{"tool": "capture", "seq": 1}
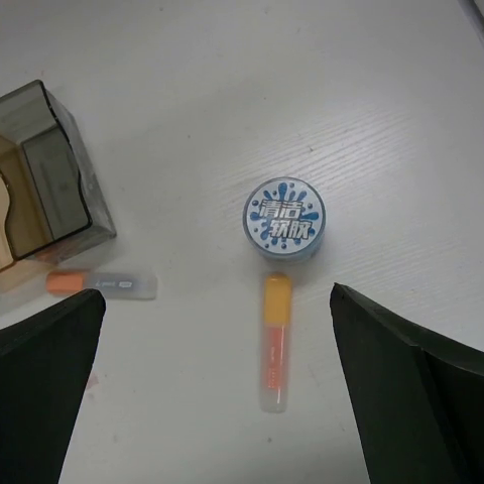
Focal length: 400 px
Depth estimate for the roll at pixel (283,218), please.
Roughly 0.307 m from the viewpoint.

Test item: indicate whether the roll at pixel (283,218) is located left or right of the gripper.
For the roll at pixel (283,218), it's right.

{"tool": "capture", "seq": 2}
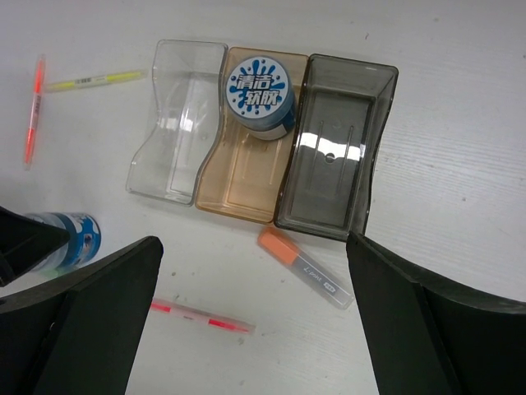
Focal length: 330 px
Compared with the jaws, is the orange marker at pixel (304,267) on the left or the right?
Right!

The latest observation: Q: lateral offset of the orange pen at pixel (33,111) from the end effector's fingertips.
About 0.303 m left, I think.

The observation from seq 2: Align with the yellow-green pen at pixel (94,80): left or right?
I'm going with left.

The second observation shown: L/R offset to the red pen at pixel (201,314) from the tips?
About 0.067 m left.

